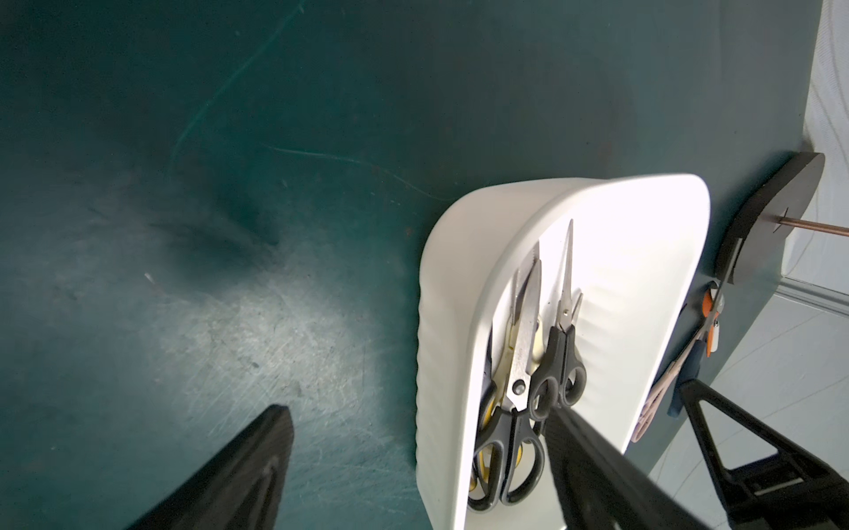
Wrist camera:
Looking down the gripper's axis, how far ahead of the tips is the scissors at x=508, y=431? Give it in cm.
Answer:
Looks like 6.6 centimetres.
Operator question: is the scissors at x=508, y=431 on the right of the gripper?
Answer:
yes
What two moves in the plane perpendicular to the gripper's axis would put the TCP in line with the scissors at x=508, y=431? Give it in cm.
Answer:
It's 5.8 centimetres to the right and 9.8 centimetres down.
